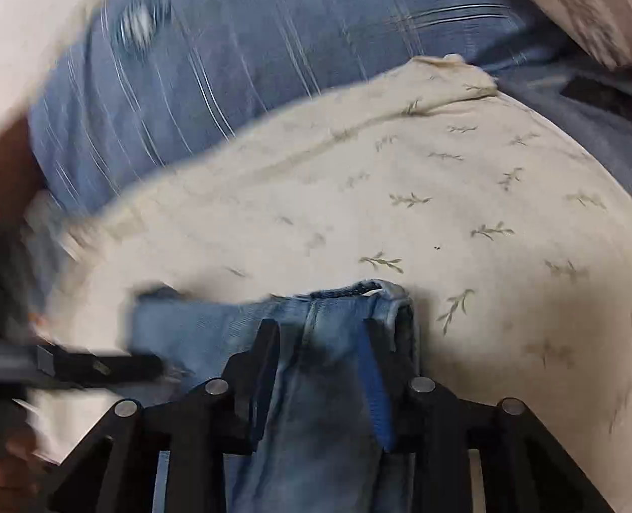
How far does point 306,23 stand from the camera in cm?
35.0

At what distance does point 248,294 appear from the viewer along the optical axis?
0.23m

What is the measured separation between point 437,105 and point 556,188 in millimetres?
152

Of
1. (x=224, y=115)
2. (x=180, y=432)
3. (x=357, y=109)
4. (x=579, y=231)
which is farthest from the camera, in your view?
(x=224, y=115)

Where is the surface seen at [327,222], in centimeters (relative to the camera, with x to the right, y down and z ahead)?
(0.8, -2.6, 23.6)

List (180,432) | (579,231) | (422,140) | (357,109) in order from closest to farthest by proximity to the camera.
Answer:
(180,432) < (579,231) < (422,140) < (357,109)

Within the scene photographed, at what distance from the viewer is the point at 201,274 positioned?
286 millimetres

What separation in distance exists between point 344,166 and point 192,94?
347 millimetres

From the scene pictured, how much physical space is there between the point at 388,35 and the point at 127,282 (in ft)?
1.65

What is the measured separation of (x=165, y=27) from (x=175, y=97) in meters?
0.14

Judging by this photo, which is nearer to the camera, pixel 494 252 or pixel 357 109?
pixel 494 252

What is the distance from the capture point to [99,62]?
1.371ft

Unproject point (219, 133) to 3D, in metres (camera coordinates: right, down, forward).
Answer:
(-0.161, -0.204, 0.470)

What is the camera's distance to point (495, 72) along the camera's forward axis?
1.007 feet

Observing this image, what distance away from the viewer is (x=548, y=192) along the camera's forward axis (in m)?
0.15

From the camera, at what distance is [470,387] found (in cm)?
12.2

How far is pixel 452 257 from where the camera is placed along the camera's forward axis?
0.548ft

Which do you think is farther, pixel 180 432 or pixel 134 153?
pixel 134 153

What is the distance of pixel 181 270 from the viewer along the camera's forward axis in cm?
31.3

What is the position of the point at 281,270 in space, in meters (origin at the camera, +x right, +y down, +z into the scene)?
(-0.026, 0.010, 0.232)

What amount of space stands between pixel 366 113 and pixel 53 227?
0.77 m

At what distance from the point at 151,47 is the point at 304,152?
1.281 ft
